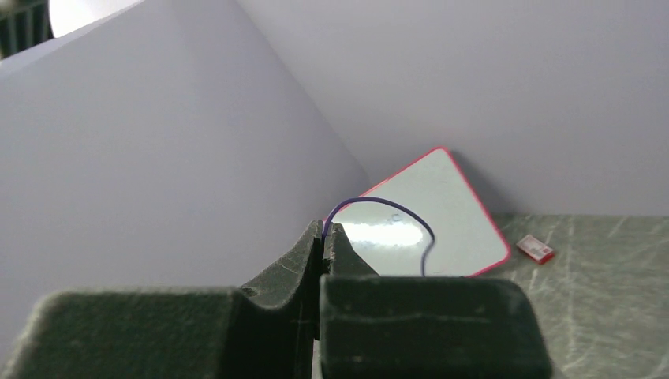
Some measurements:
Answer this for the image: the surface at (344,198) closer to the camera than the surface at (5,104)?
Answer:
No
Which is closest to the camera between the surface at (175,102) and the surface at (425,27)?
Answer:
The surface at (425,27)
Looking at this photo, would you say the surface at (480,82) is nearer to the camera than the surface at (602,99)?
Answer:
No
